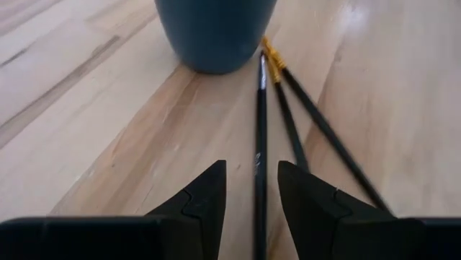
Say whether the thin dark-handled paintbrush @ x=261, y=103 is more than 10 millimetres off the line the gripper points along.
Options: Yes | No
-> Yes
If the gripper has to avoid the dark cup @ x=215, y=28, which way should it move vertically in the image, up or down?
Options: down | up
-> down
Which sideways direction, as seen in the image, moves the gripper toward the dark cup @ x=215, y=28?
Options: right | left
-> left
